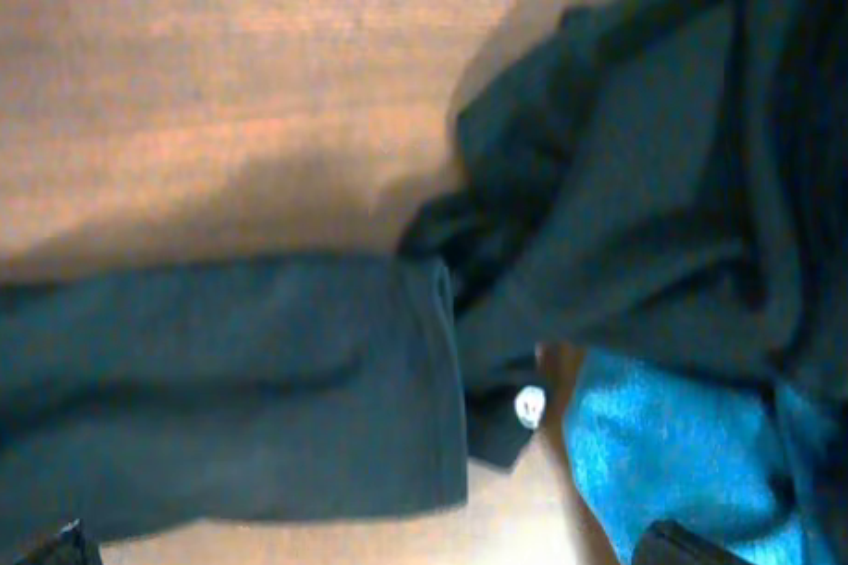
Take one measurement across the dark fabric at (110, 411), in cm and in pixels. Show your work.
True size ≈ 12.8 cm
Endpoints: (98, 279), (122, 536)
Apparent size = √((122 - 98)² + (536 - 279)²) = 258 px
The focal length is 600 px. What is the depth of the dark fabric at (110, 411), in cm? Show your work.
Depth = focal length · true size / apparent size = 600 · 12.8 / 258 = 29.8 cm
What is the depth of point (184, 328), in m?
0.276
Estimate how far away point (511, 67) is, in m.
0.289
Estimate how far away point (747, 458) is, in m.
0.250
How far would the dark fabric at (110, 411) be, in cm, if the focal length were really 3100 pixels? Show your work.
Depth = focal length · true size / apparent size = 3100 · 12.8 / 258 = 153.8 cm
